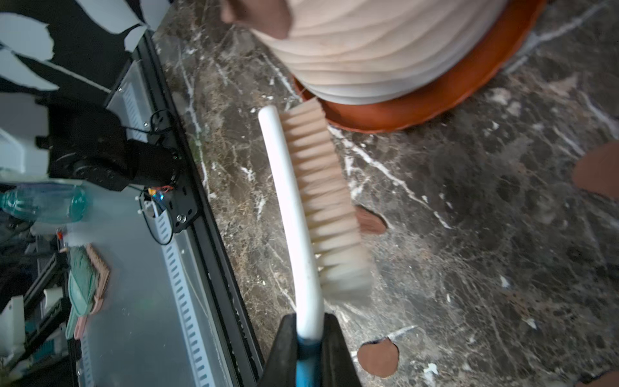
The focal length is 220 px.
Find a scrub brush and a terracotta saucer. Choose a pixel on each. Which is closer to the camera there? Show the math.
Scrub brush: pixel (301, 125), depth ≈ 10.0 cm
Terracotta saucer: pixel (390, 116), depth ≈ 19.9 cm
Compare the depths: 10.0 < 19.9
Closer to the camera: scrub brush
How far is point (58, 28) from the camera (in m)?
0.402
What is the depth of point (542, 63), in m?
0.165
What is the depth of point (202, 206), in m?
0.335
